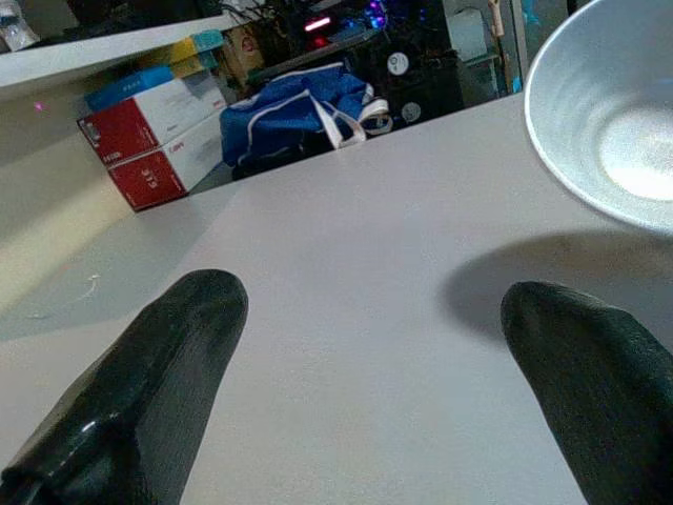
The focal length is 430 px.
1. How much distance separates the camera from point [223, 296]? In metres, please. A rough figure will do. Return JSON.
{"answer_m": 0.09}
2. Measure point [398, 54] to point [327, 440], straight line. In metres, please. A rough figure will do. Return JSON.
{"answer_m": 0.92}
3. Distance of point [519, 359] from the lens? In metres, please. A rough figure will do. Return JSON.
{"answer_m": 0.10}
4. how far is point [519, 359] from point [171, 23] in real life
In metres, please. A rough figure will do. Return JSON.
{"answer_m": 1.07}
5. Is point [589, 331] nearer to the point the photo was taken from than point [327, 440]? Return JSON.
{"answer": true}
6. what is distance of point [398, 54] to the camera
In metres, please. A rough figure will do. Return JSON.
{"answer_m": 0.97}
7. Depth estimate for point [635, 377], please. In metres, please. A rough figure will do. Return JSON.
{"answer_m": 0.06}
